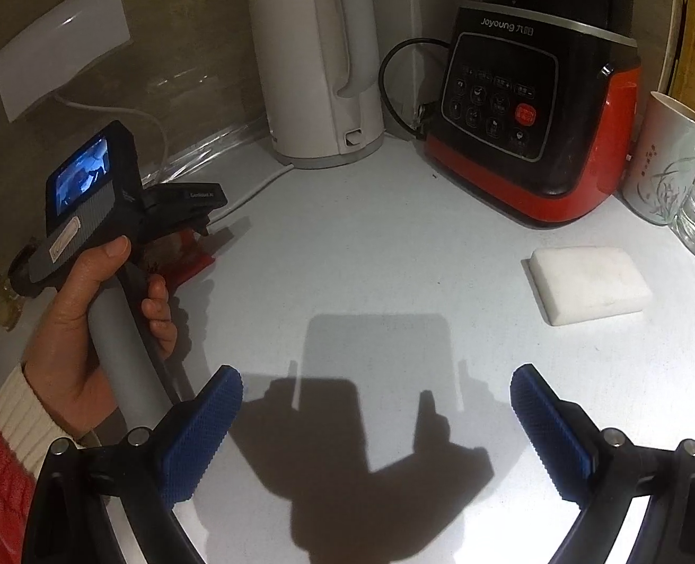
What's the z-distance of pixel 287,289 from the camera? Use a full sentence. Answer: Pixel 287,289 lies at roughly 25.8 centimeters from the camera.
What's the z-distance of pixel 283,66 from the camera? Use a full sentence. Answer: Pixel 283,66 lies at roughly 28.5 centimeters from the camera.
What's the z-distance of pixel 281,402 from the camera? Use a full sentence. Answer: Pixel 281,402 lies at roughly 19.8 centimeters from the camera.
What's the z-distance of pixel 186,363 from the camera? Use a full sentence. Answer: Pixel 186,363 lies at roughly 22.5 centimeters from the camera.
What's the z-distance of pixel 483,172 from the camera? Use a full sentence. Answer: Pixel 483,172 lies at roughly 27.4 centimeters from the camera.
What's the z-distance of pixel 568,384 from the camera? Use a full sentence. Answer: Pixel 568,384 lies at roughly 17.1 centimeters from the camera.
